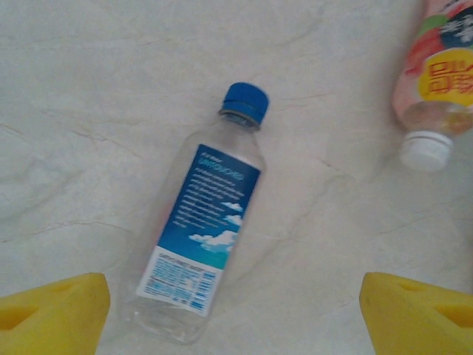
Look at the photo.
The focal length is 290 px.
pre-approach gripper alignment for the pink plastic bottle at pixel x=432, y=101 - 0.144 m right; 0.031 m up
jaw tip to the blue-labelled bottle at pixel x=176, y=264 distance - 0.073 m
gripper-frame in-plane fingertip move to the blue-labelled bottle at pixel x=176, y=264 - 0.031 m left; 0.039 m down
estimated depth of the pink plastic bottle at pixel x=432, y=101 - 0.207 m
